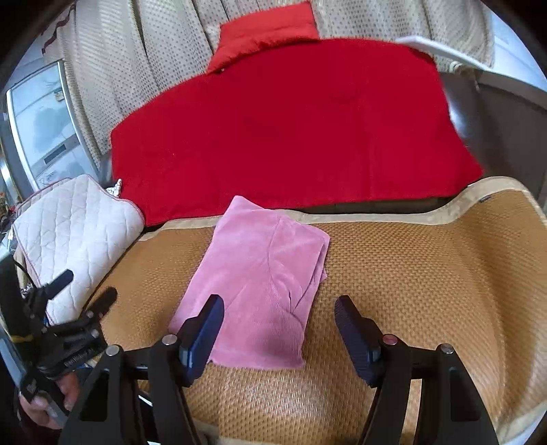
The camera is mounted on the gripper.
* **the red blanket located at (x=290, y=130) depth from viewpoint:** 49.4 cm
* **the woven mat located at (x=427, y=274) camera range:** 29.2 cm
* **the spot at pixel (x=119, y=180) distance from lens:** 72.7 cm
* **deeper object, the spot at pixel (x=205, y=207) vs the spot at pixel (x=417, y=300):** the spot at pixel (x=205, y=207)
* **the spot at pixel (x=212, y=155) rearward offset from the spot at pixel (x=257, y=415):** 37.3 cm
